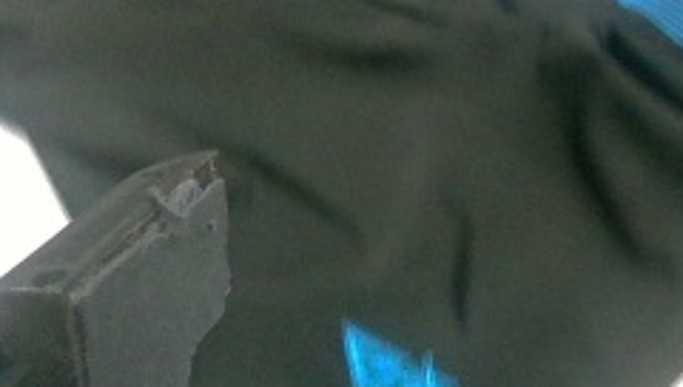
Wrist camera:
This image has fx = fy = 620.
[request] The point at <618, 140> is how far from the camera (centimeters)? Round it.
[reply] Maybe 22 centimeters.
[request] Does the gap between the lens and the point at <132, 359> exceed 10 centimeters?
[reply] No
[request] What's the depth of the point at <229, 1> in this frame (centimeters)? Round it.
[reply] About 27 centimeters.
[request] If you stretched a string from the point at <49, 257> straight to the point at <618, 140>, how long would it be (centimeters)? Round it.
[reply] 21 centimeters
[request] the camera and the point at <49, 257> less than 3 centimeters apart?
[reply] No
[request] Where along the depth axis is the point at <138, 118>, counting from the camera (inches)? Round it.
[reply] 9 inches from the camera.
